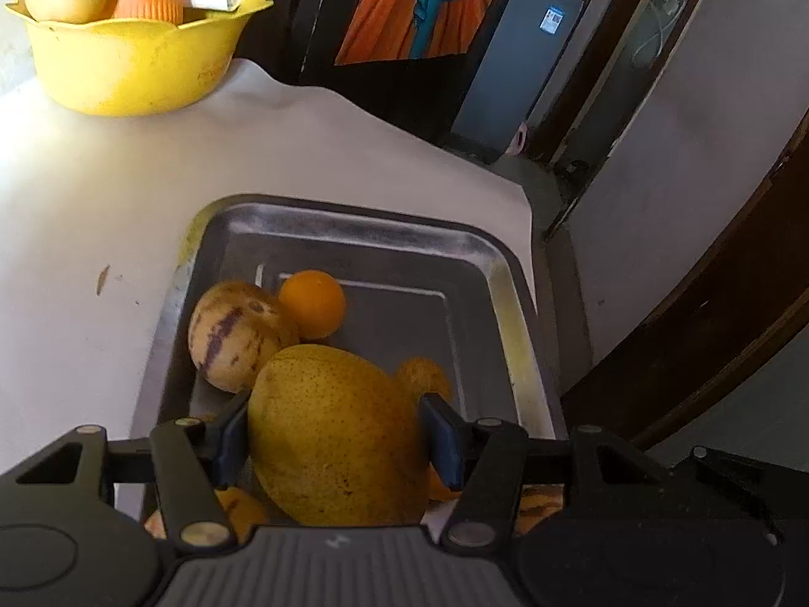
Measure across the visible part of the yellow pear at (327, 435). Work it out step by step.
True size ~ 4.5 cm
Edge pixels: (249, 435), (421, 435)
Size in pixels = 421 - 249 = 172 px
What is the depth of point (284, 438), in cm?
11.0
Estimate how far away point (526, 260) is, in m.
0.337
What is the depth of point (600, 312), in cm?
108.5
